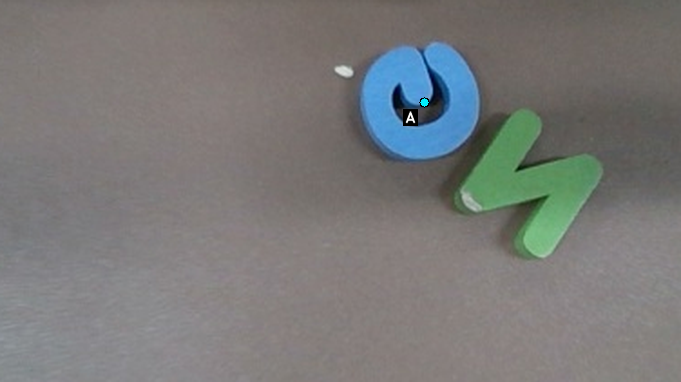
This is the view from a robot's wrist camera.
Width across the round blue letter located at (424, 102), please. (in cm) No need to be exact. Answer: 3 centimetres
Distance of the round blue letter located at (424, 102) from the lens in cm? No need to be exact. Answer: 19 centimetres
